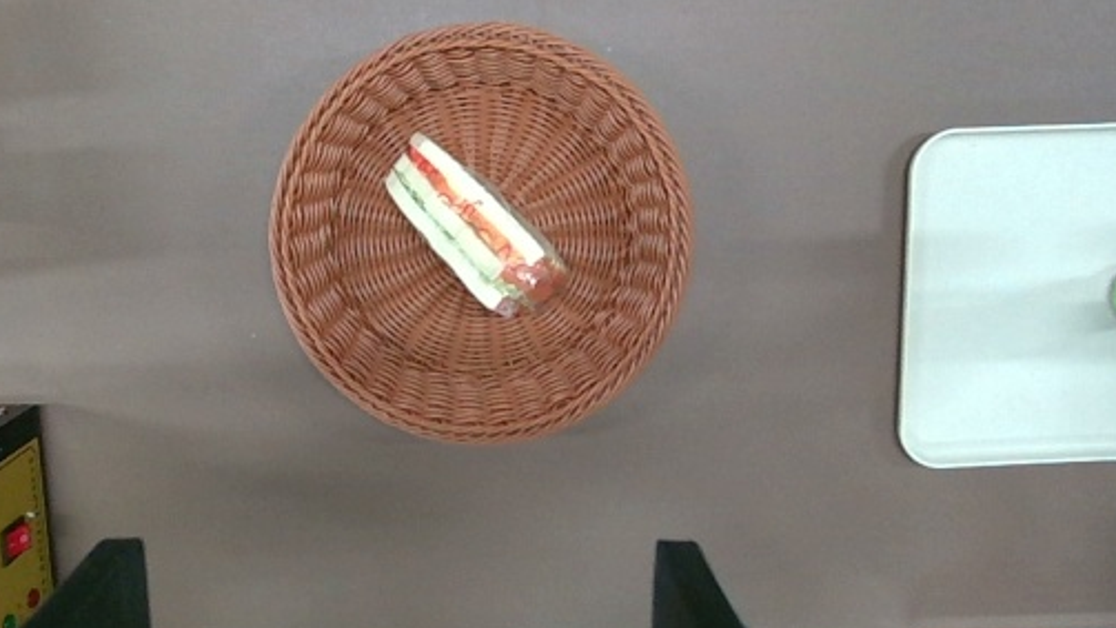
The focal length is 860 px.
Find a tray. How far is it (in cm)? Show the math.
Location: (1021, 367)
Edge pixels: (1037, 127), (1037, 462)
Apparent size = 462 − 127 = 335 px
True size ≈ 25.3 cm
Distance = focal length × true size / apparent size = 860 × 25.3 / 335 = 64.9 cm
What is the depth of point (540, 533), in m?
0.658
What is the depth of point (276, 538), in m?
0.656
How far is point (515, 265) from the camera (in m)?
0.546
